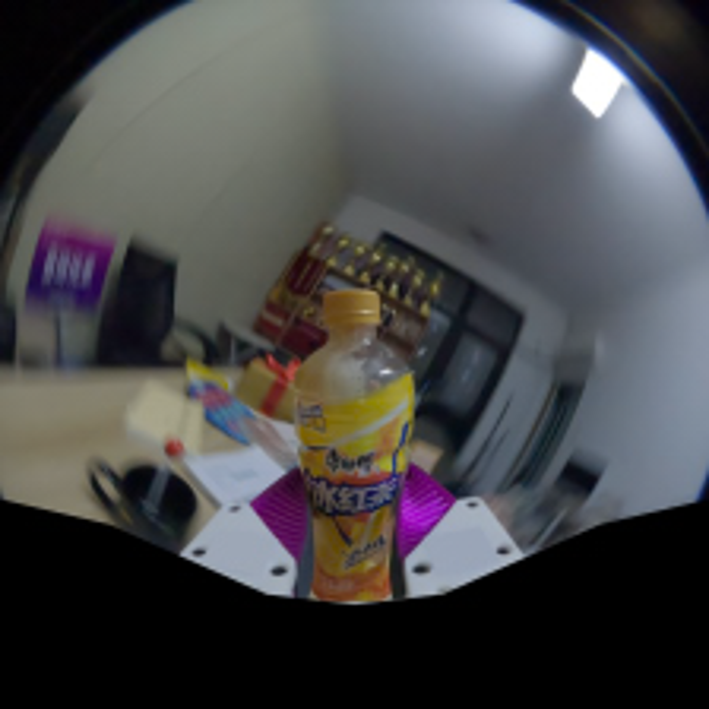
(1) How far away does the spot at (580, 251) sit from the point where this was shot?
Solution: About 1.91m from the camera.
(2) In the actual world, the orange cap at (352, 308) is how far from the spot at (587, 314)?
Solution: Roughly 4.08m.
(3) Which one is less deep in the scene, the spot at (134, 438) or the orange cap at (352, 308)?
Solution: The orange cap at (352, 308) is closest.
